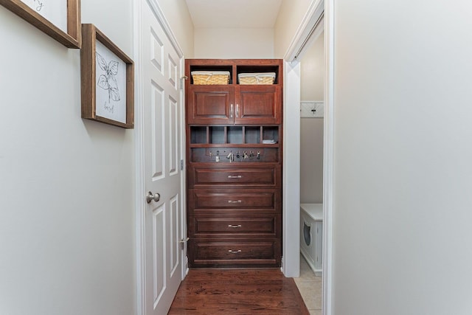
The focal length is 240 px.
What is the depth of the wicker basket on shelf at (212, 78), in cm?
243.8
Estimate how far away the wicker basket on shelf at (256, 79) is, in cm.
245.3
